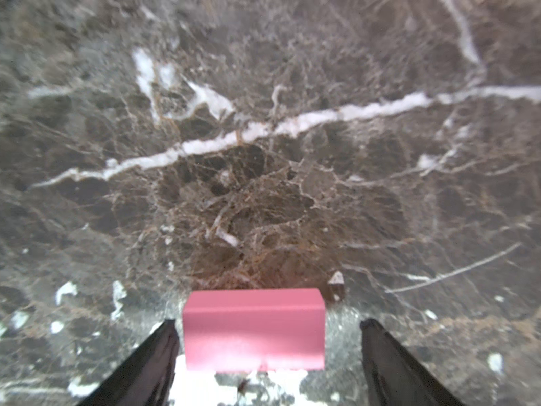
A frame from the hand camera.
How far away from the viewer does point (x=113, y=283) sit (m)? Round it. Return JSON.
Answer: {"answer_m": 0.11}
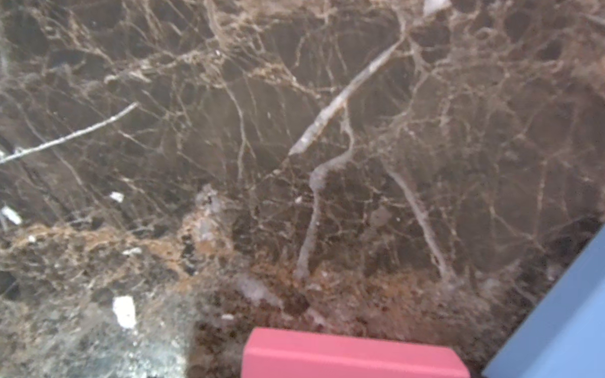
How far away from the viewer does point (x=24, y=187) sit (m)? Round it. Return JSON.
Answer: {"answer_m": 0.11}
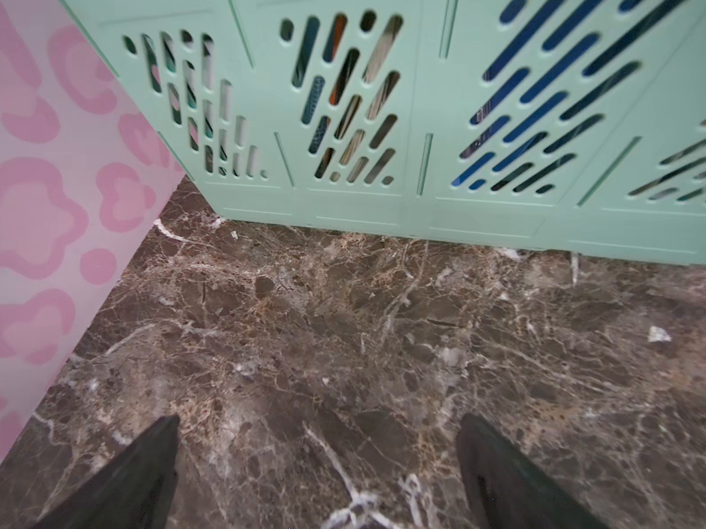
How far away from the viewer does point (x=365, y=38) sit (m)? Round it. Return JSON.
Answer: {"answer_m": 0.12}
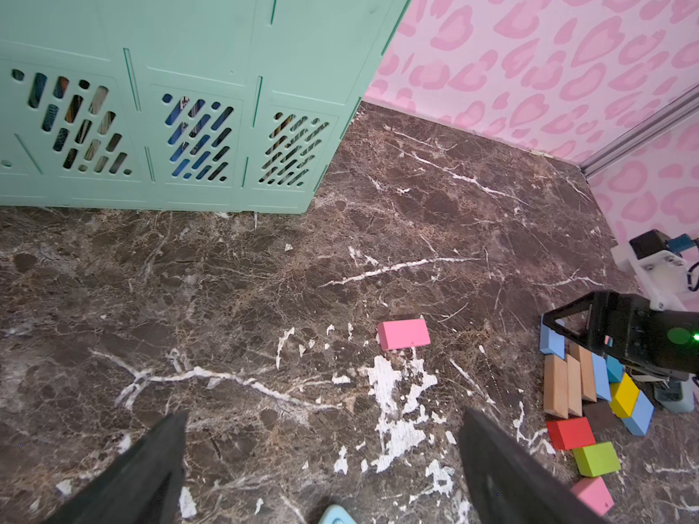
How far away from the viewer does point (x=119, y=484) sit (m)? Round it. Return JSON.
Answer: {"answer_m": 0.06}
